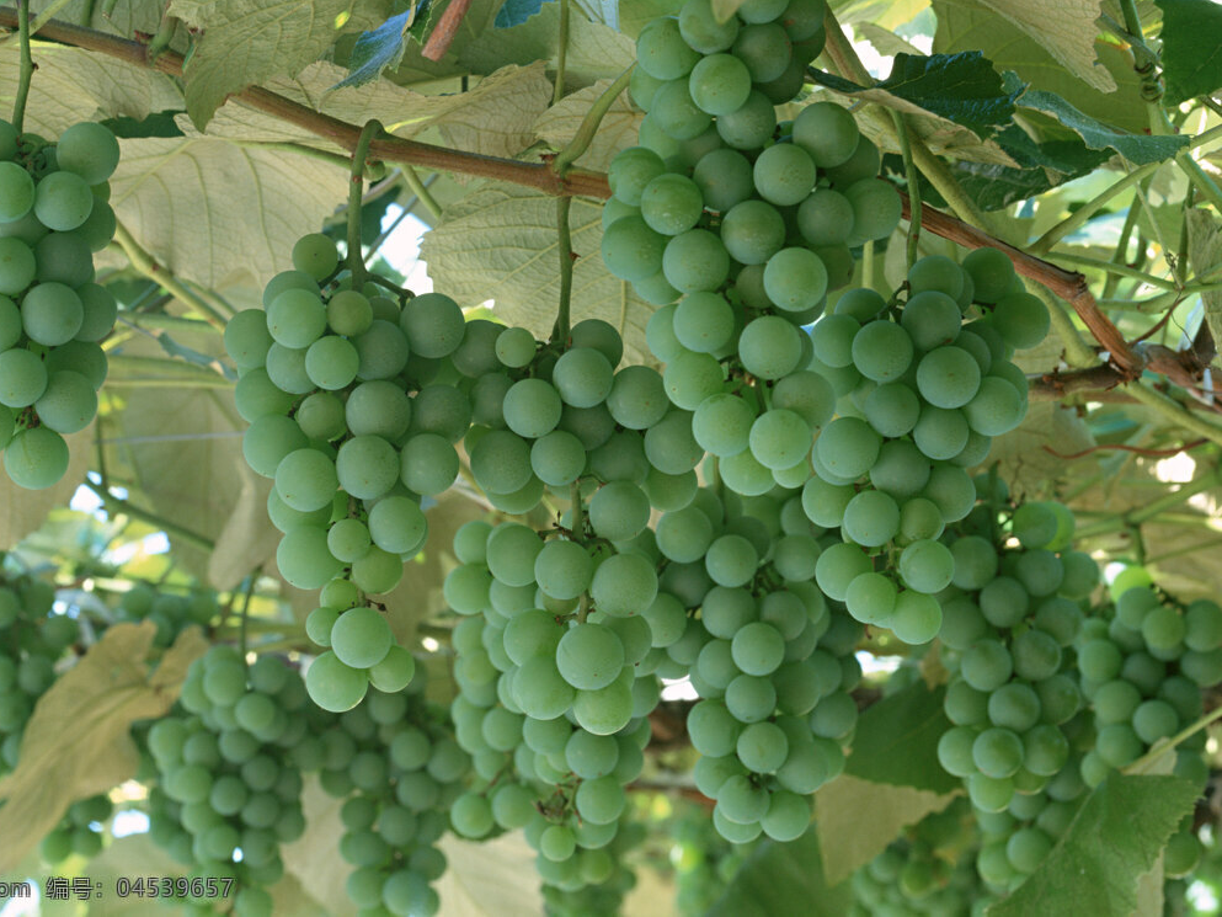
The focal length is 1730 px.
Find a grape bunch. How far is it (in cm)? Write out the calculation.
Position in the image: (348, 447)
Edge pixels: (326, 239), (357, 700)
Size in the image = √((357 - 326)² + (700 - 239)²) = 462 px
Real size ≈ 13.9 cm
Depth = focal length × real size / size in the image = 1730 × 13.9 / 462 = 52.0 cm
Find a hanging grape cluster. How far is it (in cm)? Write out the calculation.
Position in the image: (17, 287)
Edge pixels: (5, 121), (26, 488)
Size in the image = √((26 - 5)² + (488 - 121)²) = 368 px
Real size ≈ 10.9 cm
Depth = focal length × real size / size in the image = 1730 × 10.9 / 368 = 51.2 cm
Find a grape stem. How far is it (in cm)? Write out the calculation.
Position in the image: (357, 202)
Edge pixels: (352, 288), (367, 121)
Size in the image = √((367 - 352)² + (288 - 121)²) = 168 px
Real size ≈ 5.3 cm
Depth = focal length × real size / size in the image = 1730 × 5.3 / 168 = 54.6 cm
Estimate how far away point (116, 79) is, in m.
0.638
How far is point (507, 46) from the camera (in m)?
0.732
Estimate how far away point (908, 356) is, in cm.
52.4
